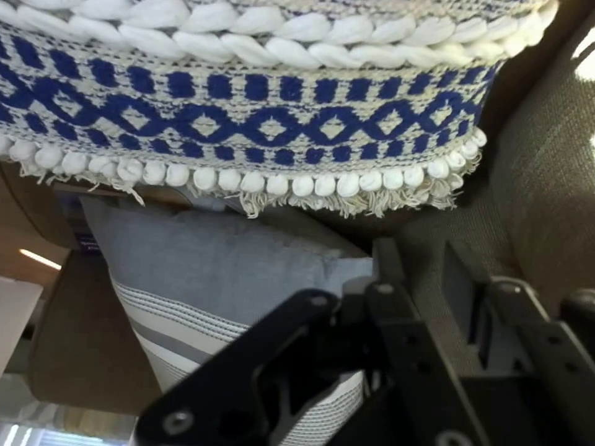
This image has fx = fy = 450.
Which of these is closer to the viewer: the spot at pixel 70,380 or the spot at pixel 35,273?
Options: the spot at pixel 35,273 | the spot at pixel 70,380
the spot at pixel 70,380
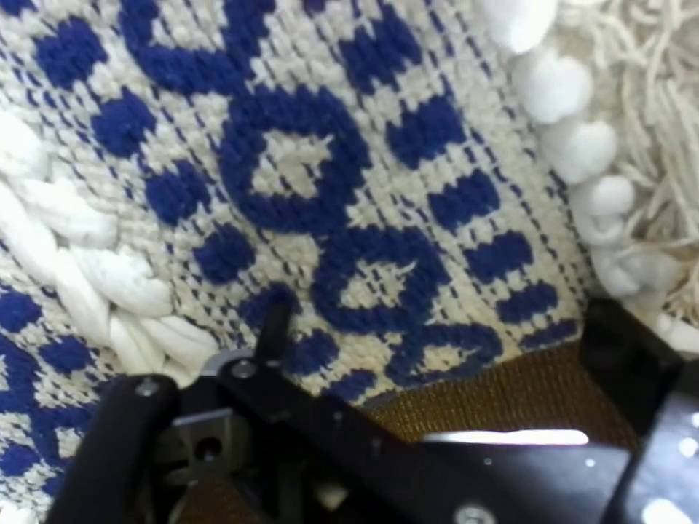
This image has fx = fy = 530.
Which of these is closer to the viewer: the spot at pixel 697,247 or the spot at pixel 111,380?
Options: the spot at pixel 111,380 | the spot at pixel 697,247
the spot at pixel 697,247
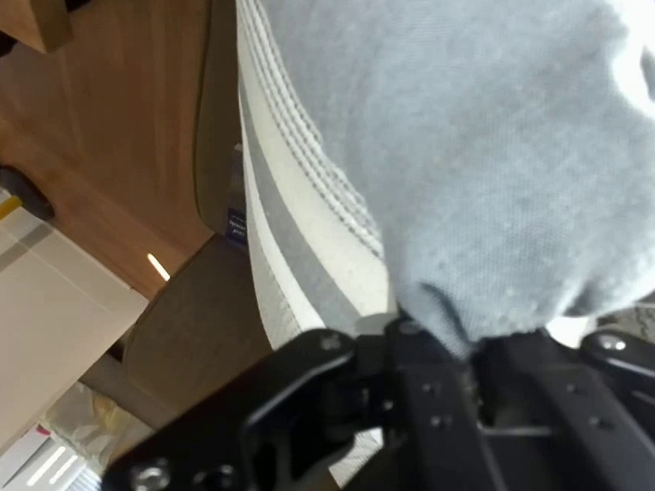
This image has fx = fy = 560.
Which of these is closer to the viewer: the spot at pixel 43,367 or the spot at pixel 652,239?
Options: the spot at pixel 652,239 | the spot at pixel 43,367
the spot at pixel 652,239
